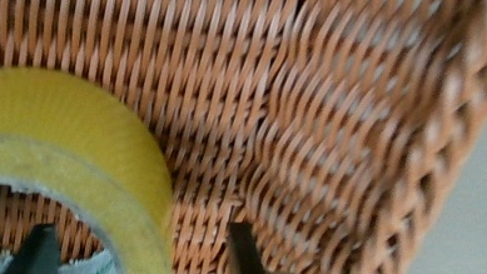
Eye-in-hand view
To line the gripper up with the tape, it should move three centimetres left and four centimetres up.
